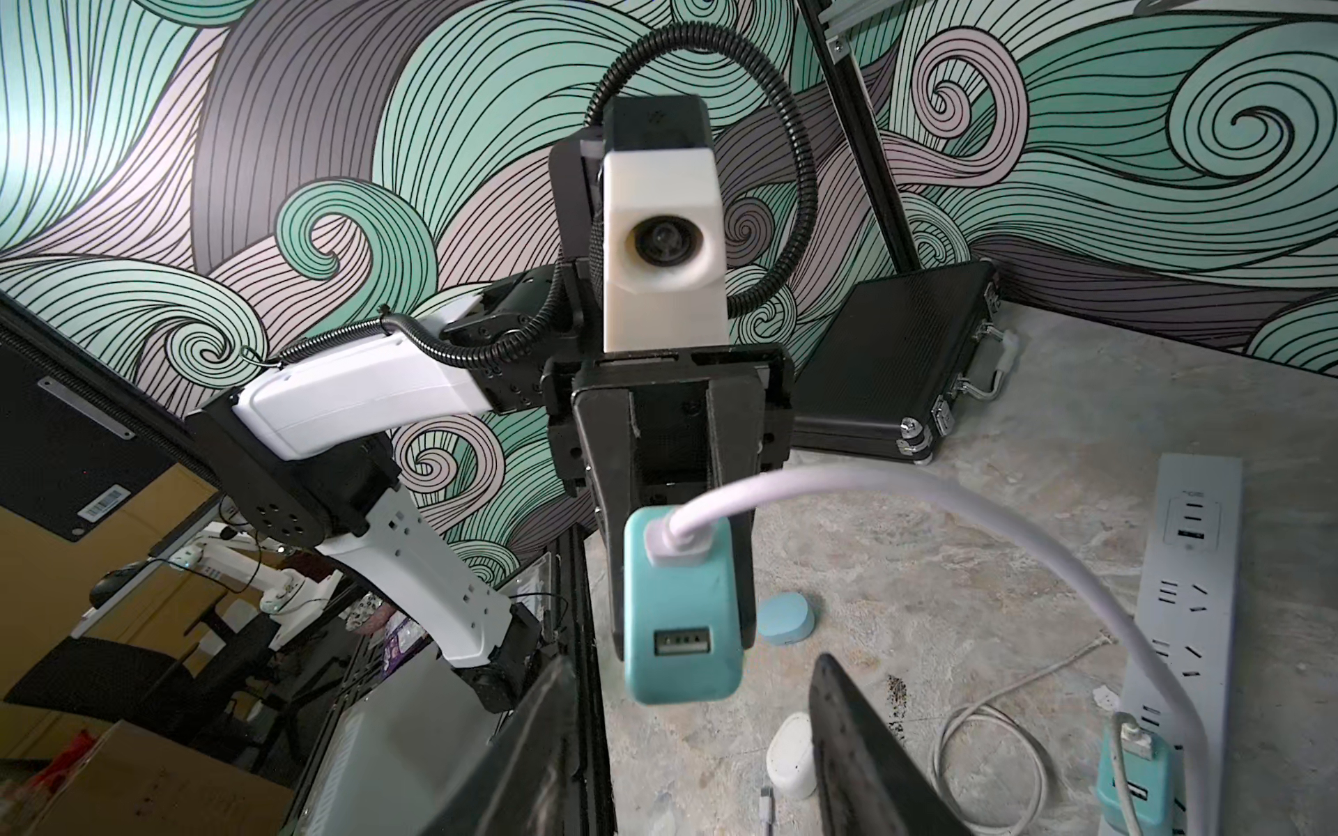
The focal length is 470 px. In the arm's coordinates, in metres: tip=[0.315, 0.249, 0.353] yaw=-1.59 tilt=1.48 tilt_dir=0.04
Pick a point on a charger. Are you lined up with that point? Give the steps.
Charger: at (680, 615)
Spot straight below the gripper: (692, 690)
Error right in the image ≈ 0.001 m
Error up in the image ≈ 0.011 m
Image right, in the arm's axes = (cos(yaw), sin(yaw)) = (cos(-1.59), sin(-1.59)) = (-0.019, -1.000)
Image up, in the arm's axes = (-sin(yaw), cos(yaw)) = (1.000, -0.019)
Move = error right × image right + error up × image up = 0.001 × (-0.019, -1.000) + 0.011 × (1.000, -0.019) = (0.011, -0.001) m
Goal = tip + move = (0.315, 0.249) + (0.011, -0.001) = (0.326, 0.248) m
Length of the move = √(0.011² + (-0.001)²) = 0.011 m
Lined up (within 0.02 m)? 0.011 < 0.02, so yes
